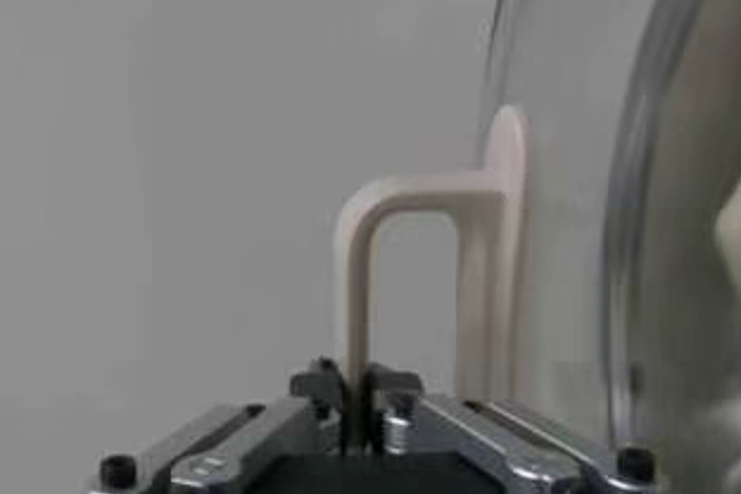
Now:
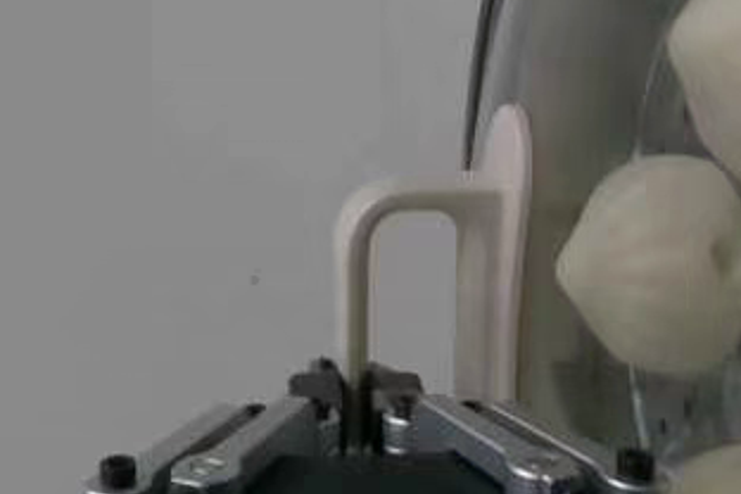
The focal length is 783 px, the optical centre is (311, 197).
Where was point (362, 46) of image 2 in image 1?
[501, 27]
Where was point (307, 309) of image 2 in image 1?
[419, 274]
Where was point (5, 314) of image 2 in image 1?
[135, 248]
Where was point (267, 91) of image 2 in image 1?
[407, 61]
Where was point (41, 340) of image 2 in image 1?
[165, 276]
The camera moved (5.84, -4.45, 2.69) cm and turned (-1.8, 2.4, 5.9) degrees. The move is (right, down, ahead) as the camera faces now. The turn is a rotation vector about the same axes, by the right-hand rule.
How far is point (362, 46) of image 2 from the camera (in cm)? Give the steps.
Same point in image 1: (501, 27)
Lens distortion: small
With the camera's turn undone = (501, 27) rotated by (1.8, -2.4, -5.9) degrees = (448, -14)
Disparity in x = 448 − 362 = 86 px
Pixels from centre = 448 − 311 = 137 px
Depth = (focal length × move right − pixels from centre × move ahead) ÷ disparity = (783 × 5.84 − 137 × 2.69) ÷ 86 = (4572.72 − 368.53) ÷ 86 = 4204.19 ÷ 86 = 48.9 cm
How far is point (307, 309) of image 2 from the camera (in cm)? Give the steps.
Same point in image 1: (419, 274)
Lens distortion: small
With the camera's turn undone = (419, 274) rotated by (1.8, -2.4, -5.9) degrees = (392, 239)
Disparity in x = 392 − 307 = 85 px
Pixels from centre = 392 − 311 = 81 px
Depth = (focal length × move right − pixels from centre × move ahead) ÷ disparity = (783 × 5.84 − 81 × 2.69) ÷ 85 = (4572.72 − 217.89) ÷ 85 = 4354.83 ÷ 85 = 51.2 cm
